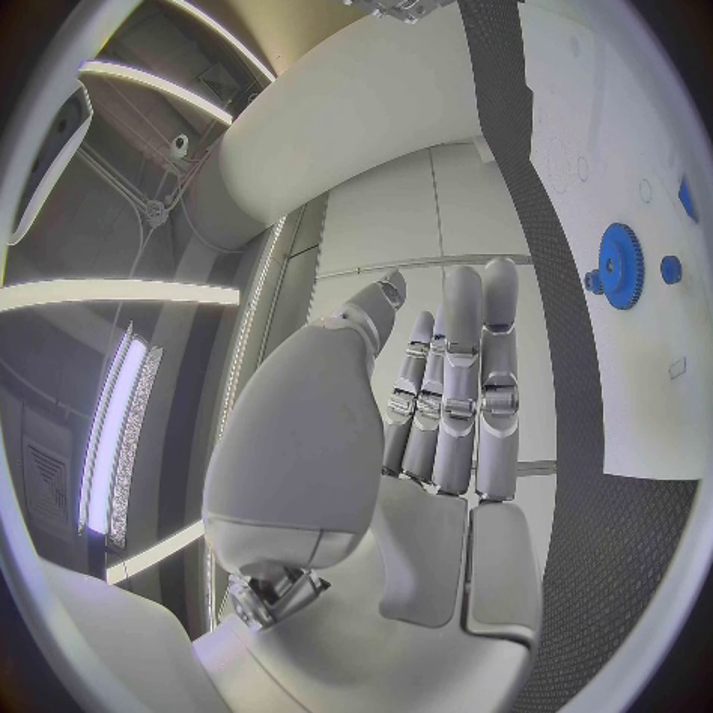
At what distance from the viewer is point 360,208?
136.6 centimetres

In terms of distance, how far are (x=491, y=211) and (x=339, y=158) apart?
3.178 feet

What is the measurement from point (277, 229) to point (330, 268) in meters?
0.815

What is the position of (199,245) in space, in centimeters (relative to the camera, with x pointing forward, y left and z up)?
(138.9, 138.6, 77.7)

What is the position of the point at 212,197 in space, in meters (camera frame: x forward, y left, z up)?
(1.177, 1.120, 0.986)

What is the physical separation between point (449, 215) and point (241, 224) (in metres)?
1.615

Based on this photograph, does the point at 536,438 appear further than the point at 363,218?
No

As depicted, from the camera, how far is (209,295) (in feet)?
3.470

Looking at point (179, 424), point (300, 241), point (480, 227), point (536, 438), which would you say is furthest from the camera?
point (300, 241)

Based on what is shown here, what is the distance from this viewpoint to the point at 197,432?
4.615 feet

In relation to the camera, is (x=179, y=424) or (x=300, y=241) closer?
(x=179, y=424)

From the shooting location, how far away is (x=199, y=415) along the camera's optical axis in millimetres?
1446

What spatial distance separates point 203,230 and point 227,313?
0.664 m

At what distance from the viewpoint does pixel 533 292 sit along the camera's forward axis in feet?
2.578

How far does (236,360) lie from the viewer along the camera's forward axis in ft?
4.711

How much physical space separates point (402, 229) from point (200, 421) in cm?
196.3

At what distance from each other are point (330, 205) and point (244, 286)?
0.910 m

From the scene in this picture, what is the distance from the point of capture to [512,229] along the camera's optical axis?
0.872 meters

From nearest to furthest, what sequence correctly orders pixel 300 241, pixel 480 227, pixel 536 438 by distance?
pixel 536 438 → pixel 480 227 → pixel 300 241

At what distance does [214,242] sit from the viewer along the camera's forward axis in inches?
60.99

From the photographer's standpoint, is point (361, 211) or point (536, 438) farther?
point (361, 211)

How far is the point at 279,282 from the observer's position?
2051 mm

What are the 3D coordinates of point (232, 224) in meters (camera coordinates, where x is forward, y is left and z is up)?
(1.433, 1.070, 0.905)
